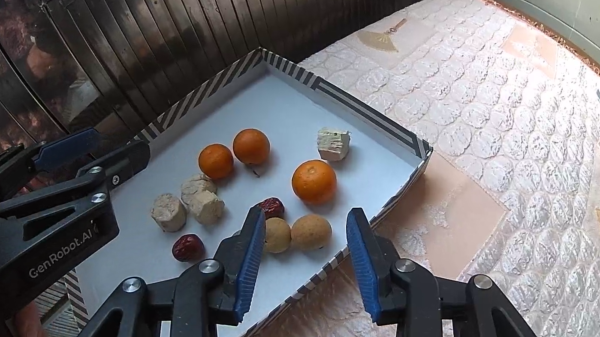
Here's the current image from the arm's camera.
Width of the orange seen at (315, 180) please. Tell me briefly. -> Close to 34 mm.
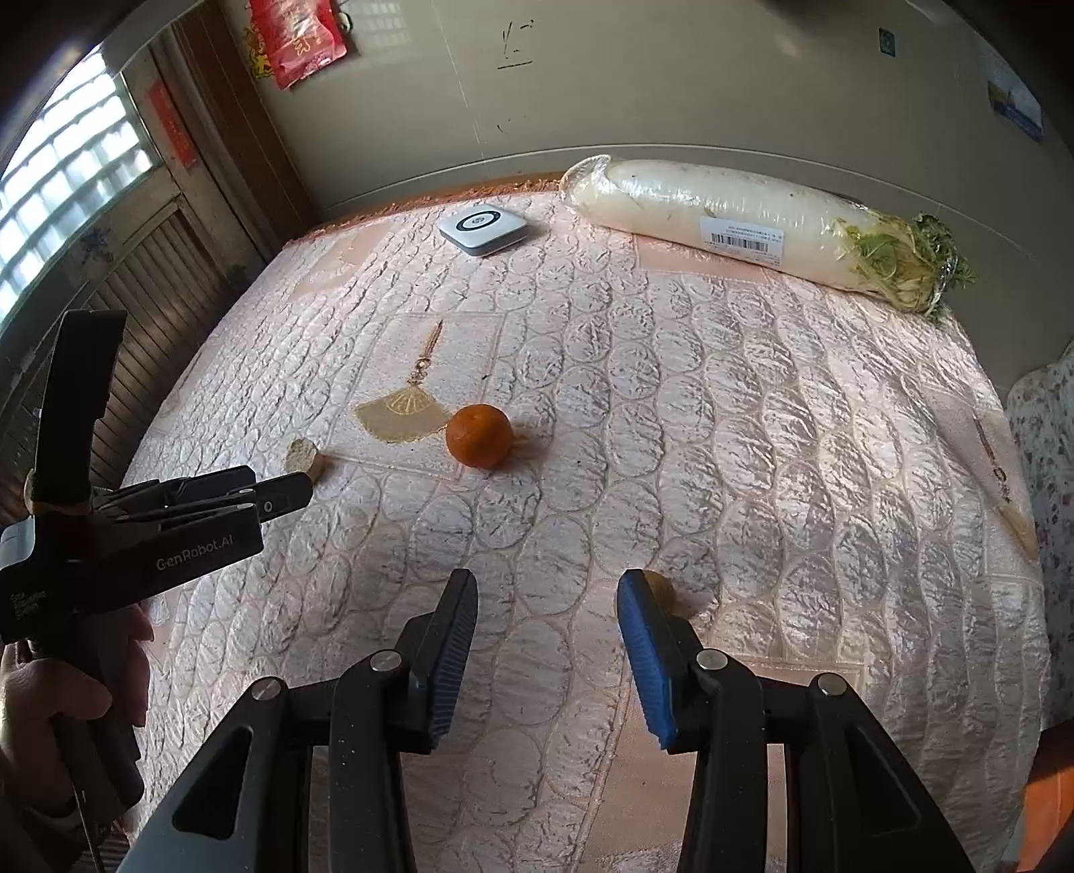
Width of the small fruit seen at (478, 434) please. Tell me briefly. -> Close to 33 mm.
